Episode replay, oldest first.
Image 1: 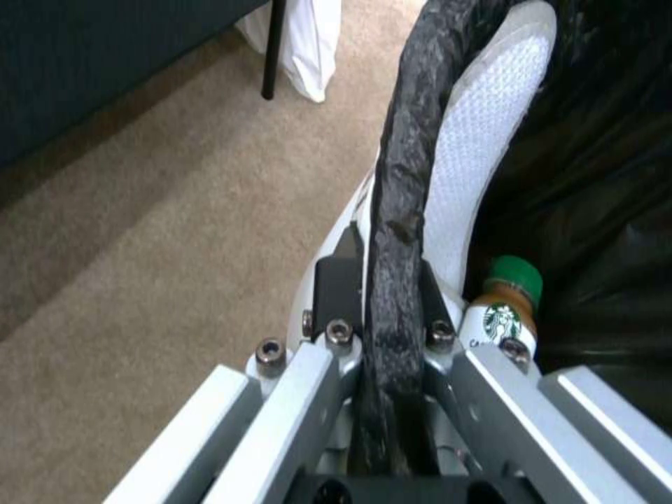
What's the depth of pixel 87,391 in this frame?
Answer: Around 40.3 cm.
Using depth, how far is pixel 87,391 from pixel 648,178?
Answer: That's roughly 53.9 cm.
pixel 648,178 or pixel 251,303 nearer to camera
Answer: Pretty sure it's pixel 648,178.
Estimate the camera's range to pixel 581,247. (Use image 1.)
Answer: It's about 22.3 cm away.
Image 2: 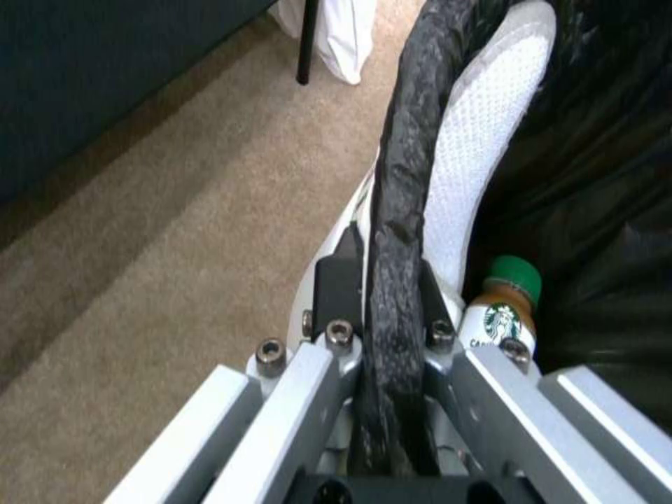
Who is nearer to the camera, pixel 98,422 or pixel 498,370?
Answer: It looks like pixel 498,370 is nearer.
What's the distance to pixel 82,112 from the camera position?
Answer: Roughly 31.8 cm.
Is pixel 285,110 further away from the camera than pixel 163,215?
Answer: Yes.
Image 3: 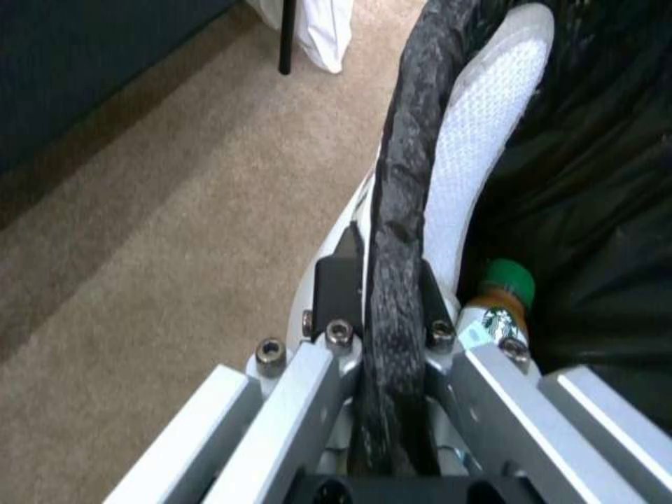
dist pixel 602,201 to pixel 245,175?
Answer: Roughly 49.1 cm in a straight line.
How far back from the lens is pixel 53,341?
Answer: Depth: 41.5 cm.
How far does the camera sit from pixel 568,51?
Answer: The depth is 18.5 cm.
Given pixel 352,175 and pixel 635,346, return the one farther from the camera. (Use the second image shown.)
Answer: Pixel 352,175, by depth.
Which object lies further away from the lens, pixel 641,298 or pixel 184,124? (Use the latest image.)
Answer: Pixel 184,124.
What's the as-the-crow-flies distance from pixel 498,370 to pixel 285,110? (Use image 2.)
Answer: approx 63.3 cm
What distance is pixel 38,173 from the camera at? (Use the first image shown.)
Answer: 49.2 cm, roughly.
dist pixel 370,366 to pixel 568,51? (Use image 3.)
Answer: Approximately 18.2 cm.
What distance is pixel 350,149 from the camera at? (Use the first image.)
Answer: 73.2 cm, roughly.
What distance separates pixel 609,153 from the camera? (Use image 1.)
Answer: Maybe 19.7 cm.
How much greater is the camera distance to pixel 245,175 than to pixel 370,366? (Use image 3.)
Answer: Pixel 245,175 is farther by 48.7 cm.
